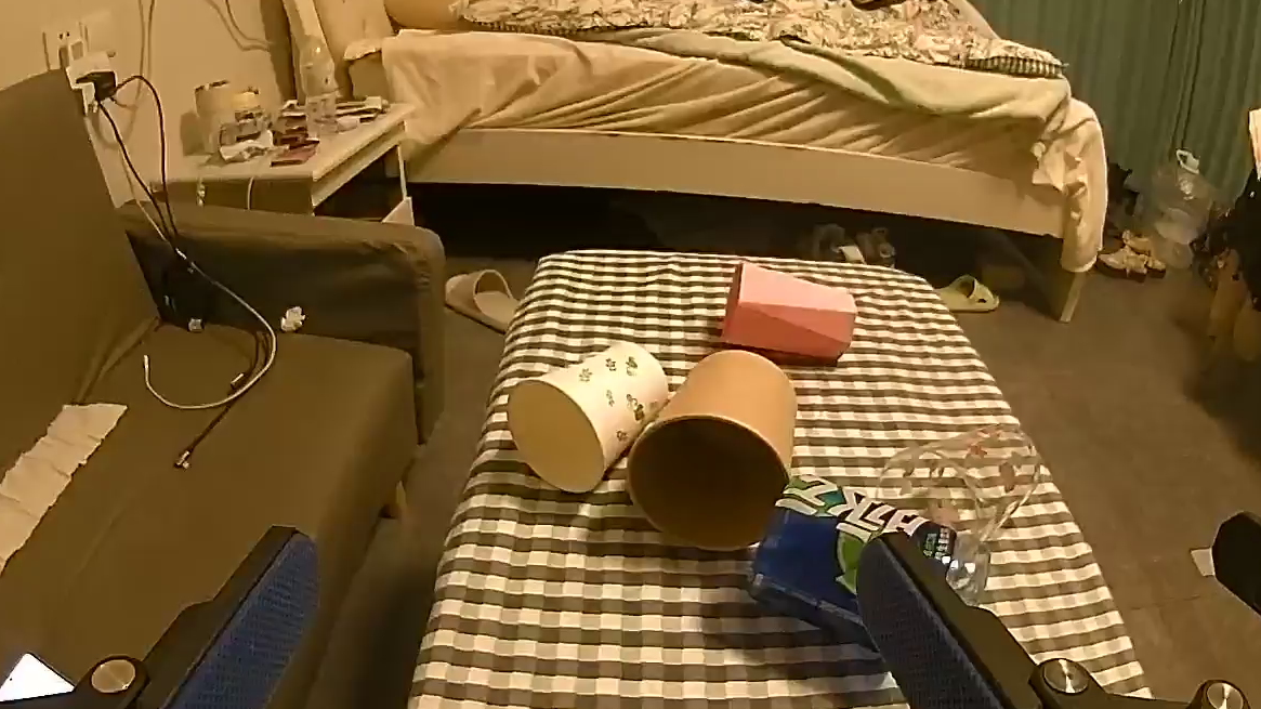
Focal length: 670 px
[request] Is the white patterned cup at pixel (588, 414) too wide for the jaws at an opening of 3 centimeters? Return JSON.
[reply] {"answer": true}
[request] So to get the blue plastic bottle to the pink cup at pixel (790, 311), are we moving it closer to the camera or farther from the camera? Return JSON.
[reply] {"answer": "farther"}
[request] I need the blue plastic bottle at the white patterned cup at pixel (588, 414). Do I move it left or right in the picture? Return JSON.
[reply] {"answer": "left"}
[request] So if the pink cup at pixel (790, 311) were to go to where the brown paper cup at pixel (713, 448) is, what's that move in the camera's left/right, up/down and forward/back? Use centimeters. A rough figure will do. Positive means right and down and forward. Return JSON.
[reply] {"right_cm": -8, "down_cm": 9, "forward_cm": -9}
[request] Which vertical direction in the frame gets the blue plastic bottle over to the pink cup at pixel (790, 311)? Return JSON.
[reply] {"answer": "up"}
